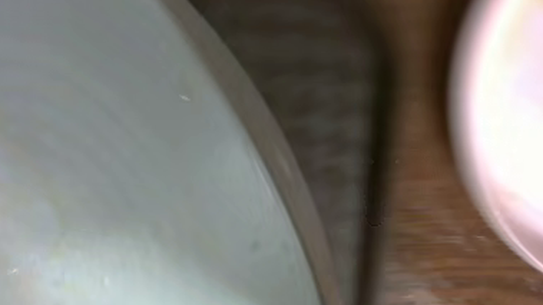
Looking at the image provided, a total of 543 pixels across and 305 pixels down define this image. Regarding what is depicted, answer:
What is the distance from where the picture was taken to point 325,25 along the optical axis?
226mm

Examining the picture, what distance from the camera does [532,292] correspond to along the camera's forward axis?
22.7 cm

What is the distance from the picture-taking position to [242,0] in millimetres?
231

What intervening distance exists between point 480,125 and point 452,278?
0.268 ft

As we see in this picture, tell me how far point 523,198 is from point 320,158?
10.5 cm

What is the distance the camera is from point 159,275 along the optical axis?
134 mm

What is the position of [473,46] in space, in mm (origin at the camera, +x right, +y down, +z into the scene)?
(98, -52, 215)

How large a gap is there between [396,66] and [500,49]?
0.051m

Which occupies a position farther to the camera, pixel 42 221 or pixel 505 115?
pixel 505 115

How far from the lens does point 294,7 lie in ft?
0.746

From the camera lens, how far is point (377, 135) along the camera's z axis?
0.229 m

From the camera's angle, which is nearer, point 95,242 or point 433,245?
point 95,242

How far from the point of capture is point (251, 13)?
0.757 feet

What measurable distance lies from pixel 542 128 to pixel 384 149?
0.079 m

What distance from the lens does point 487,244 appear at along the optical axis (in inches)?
8.96

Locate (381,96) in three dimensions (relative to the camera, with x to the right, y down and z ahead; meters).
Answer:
(0.055, -0.028, 0.226)

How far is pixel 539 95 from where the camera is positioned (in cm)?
21.2

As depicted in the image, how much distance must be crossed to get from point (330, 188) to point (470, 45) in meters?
0.099

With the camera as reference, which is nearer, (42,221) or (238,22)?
(42,221)

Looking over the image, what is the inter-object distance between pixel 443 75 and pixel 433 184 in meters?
0.055

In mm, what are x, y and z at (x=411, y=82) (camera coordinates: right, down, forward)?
(69, -35, 223)
